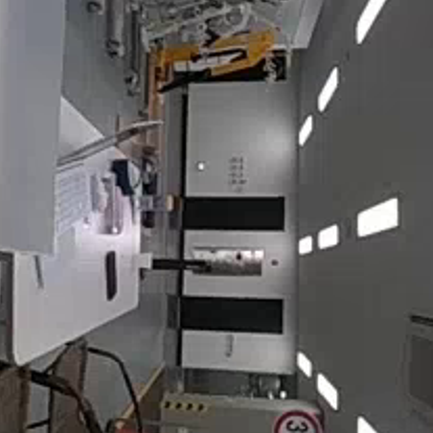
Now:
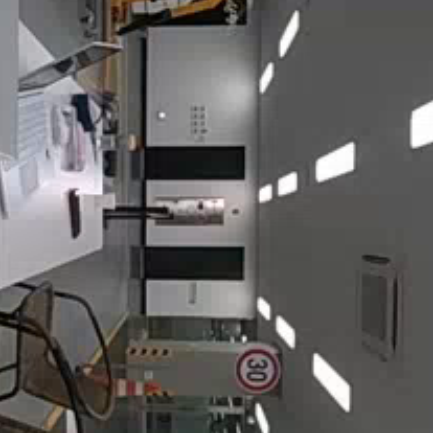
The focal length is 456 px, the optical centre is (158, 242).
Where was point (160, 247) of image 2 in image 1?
[197, 297]
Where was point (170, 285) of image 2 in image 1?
[207, 337]
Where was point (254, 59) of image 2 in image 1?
[292, 113]
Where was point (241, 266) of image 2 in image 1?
[280, 319]
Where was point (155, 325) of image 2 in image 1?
[191, 377]
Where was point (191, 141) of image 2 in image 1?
[230, 191]
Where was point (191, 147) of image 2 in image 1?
[230, 198]
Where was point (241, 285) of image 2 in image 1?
[280, 339]
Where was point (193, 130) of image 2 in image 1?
[232, 181]
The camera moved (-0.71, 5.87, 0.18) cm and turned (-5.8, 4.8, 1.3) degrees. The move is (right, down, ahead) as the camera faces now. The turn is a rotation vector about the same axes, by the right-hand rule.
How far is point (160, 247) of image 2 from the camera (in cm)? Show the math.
Same point in image 1: (197, 297)
Lens distortion: small
Corrected for the turn = (197, 297) rotated by (5.8, -4.8, -1.3) degrees = (159, 250)
Shift in y = 250 − 247 = 3 px, too small to triangulate
Depth by eye ≈ 825.9 cm
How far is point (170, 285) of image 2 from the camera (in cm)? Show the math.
Same point in image 1: (207, 337)
Lens distortion: small
Corrected for the turn = (207, 337) rotated by (5.8, -4.8, -1.3) degrees = (170, 289)
Shift in y = 289 − 285 = 4 px, too small to triangulate
Depth by eye ≈ 830.6 cm
